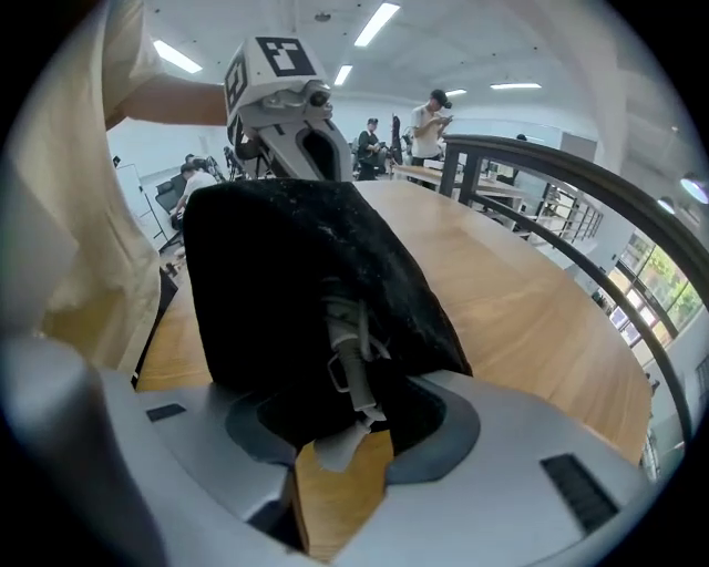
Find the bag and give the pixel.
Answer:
[287, 277]

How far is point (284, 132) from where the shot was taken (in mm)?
118

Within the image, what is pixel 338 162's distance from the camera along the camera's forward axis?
6.06 inches

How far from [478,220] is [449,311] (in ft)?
1.263

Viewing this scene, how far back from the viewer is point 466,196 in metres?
0.593

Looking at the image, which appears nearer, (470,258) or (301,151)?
(301,151)

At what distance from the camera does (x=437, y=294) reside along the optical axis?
20.9 centimetres

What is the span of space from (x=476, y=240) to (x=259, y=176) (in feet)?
1.366

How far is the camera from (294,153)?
0.415 ft

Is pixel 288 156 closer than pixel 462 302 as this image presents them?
Yes

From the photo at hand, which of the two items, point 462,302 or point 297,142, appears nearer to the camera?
point 297,142

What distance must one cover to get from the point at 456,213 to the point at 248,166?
52.7cm

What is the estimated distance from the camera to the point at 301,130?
0.420ft

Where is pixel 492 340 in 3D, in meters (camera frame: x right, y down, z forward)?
(0.157, 0.070, 0.152)

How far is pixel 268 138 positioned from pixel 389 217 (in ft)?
1.116

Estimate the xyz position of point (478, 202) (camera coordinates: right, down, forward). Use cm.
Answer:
(50.3, -31.3, 55.4)

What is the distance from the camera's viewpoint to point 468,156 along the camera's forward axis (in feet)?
1.681

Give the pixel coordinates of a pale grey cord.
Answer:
[348,354]

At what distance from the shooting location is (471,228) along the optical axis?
363mm
